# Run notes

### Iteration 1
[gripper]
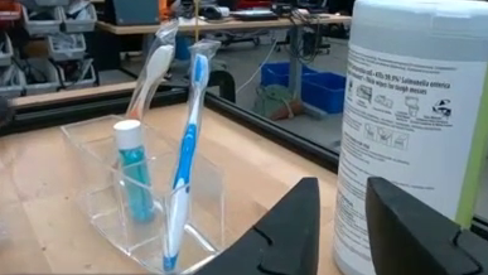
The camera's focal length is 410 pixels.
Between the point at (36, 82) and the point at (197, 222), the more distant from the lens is the point at (36, 82).
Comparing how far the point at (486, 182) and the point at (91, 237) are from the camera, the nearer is the point at (91, 237).

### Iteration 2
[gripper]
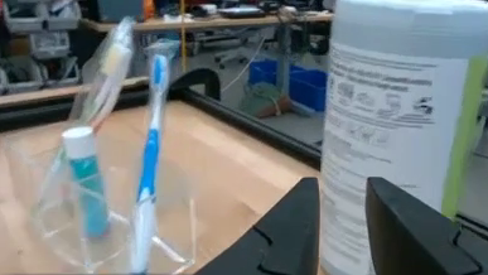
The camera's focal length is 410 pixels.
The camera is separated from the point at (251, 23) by 2564 millimetres.

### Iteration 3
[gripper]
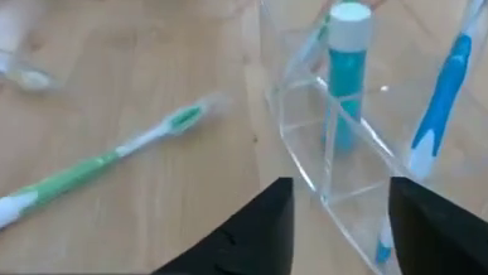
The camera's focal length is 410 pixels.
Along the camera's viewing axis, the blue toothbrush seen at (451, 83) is 182 millimetres out.
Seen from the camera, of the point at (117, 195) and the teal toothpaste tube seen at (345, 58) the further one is the point at (117, 195).
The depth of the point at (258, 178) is 258 millimetres.

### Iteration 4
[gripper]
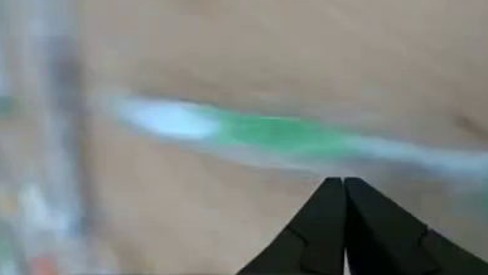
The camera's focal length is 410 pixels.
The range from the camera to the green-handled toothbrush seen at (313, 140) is 128 millimetres.
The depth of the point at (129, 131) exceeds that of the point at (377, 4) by 107 millimetres.

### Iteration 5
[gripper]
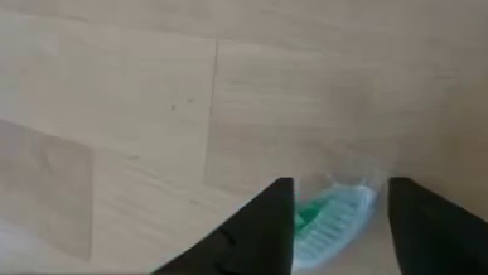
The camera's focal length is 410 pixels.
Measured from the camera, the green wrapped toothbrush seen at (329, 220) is 107 millimetres away.
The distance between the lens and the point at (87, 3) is 140 millimetres.
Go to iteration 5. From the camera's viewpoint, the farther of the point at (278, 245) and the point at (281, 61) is the point at (281, 61).
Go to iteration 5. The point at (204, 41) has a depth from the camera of 119 millimetres.
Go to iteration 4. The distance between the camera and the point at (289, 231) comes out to 73 millimetres.
